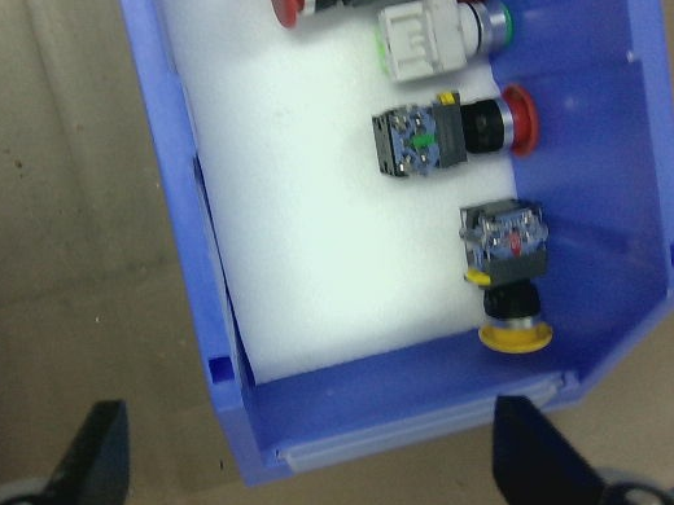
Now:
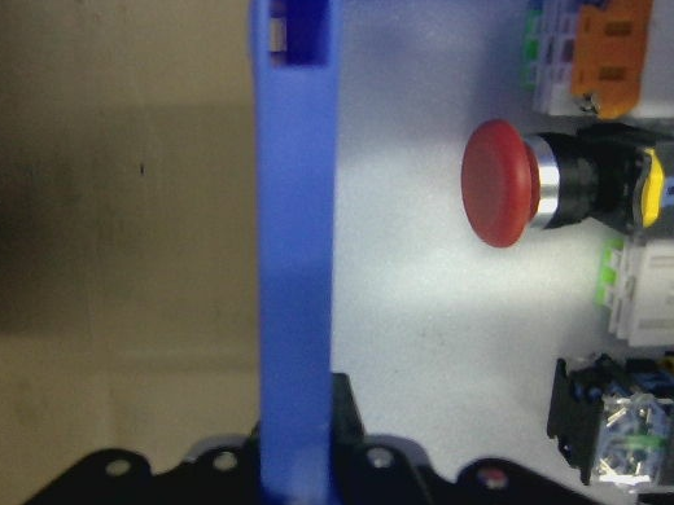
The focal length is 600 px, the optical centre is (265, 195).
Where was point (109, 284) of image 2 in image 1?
out of view
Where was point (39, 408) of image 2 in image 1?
out of view
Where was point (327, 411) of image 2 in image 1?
on the gripper
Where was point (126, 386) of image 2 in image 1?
out of view
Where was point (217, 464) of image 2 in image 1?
on the gripper
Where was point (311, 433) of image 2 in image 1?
moved
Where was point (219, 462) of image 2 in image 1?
on the gripper
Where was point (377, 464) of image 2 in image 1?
on the gripper
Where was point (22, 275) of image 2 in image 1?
out of view
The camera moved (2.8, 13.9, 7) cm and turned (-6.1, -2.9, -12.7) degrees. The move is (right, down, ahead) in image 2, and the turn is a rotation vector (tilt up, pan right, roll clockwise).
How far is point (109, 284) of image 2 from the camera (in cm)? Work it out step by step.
In image 1: out of view, so can't triangulate
Estimated depth ~ 34.2 cm
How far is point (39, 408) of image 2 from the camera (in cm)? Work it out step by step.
In image 1: out of view, so can't triangulate
Estimated depth ~ 36.0 cm
